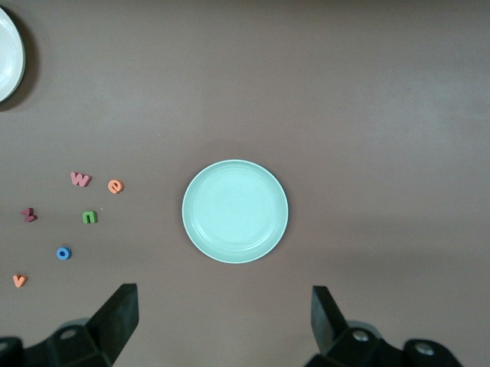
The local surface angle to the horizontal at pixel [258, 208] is 1°.
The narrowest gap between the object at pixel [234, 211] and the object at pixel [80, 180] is 19 cm.
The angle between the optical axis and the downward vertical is 7°.
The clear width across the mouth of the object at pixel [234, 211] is 19 cm.
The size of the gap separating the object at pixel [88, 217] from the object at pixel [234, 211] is 18 cm.
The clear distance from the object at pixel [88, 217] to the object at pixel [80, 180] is 5 cm.
